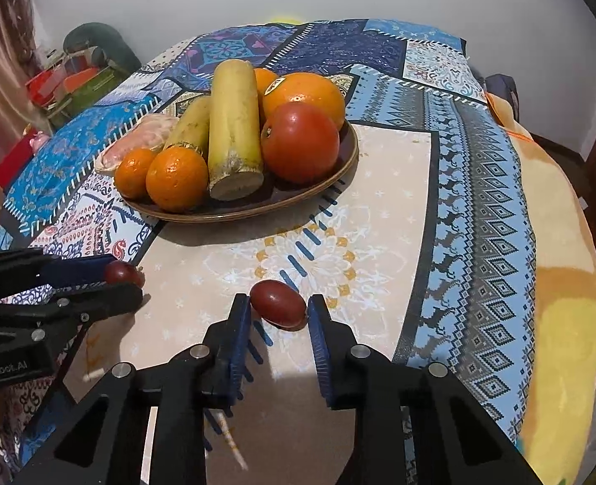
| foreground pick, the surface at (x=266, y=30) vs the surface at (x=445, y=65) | surface at (x=445, y=65) |
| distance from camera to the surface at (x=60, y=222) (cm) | 19 |
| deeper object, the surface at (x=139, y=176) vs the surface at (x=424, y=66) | surface at (x=424, y=66) |
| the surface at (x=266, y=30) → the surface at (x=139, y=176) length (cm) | 48 |
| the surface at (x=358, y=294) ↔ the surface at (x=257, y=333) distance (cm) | 5 |
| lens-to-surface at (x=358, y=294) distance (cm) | 13 |
